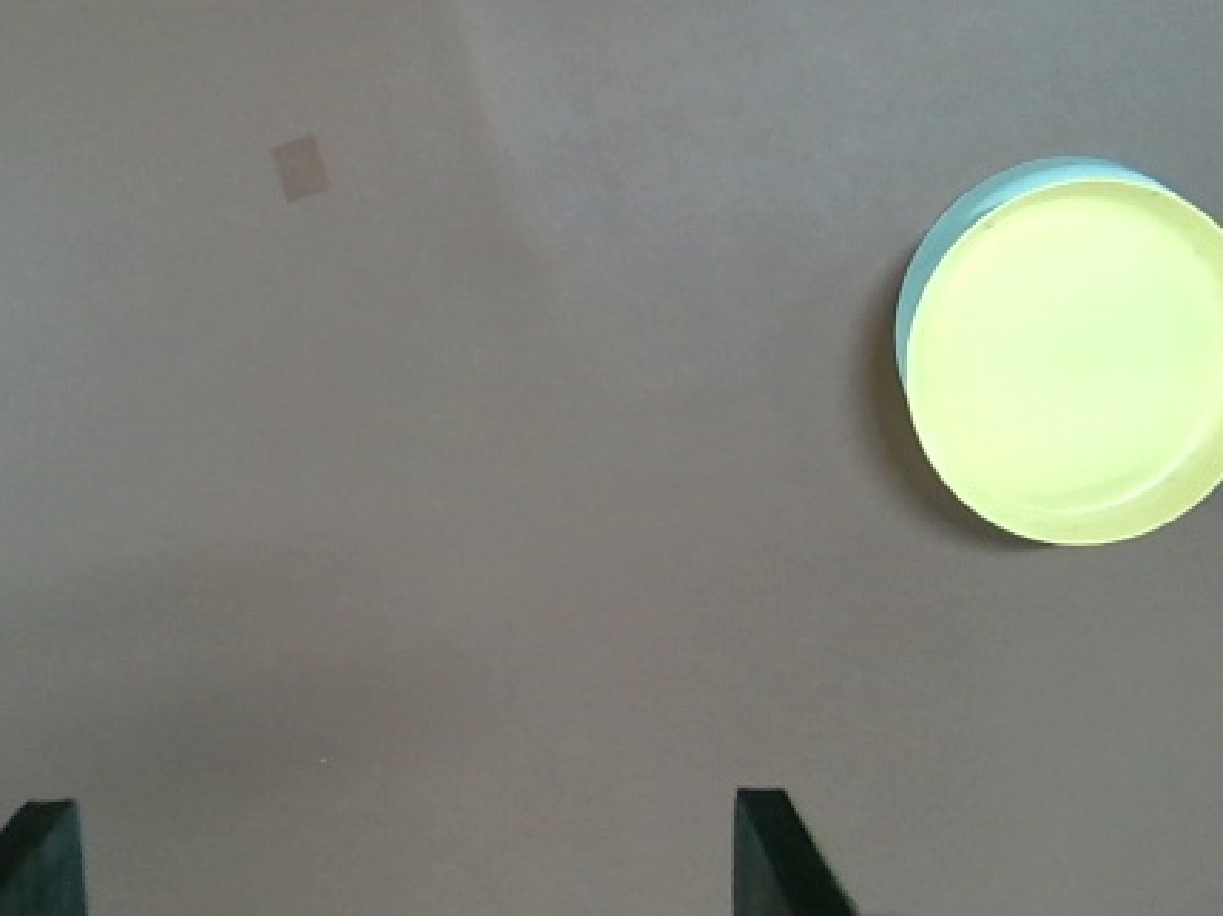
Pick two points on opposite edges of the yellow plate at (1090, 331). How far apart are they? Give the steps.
True size ≈ 18.8 cm
Opposite edges: (1009, 202), (1168, 520)
Size in the image = √((1168 - 1009)² + (520 - 202)²) = 356 px
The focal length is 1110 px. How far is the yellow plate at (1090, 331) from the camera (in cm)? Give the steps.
Distance = focal length × true size / size in the image = 1110 × 18.8 / 356 = 58.6 cm
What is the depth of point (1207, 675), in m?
0.598
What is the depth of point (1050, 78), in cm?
56.9
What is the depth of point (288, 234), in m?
0.575
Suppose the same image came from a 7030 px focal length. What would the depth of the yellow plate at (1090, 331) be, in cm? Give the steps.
Distance = focal length × true size / size in the image = 7030 × 18.8 / 356 = 371.2 cm
